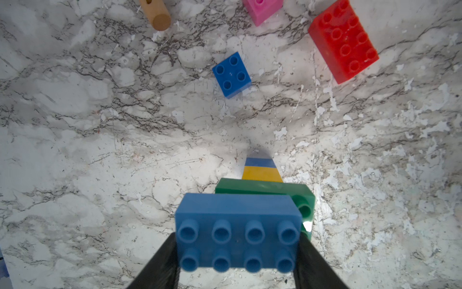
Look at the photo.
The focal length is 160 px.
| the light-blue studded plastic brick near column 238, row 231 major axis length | 5.9cm |
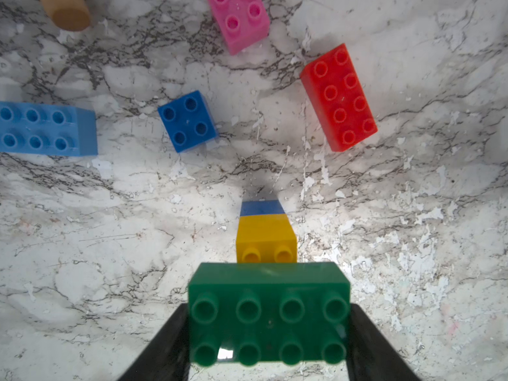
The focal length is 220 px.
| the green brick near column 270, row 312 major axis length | 5.6cm |
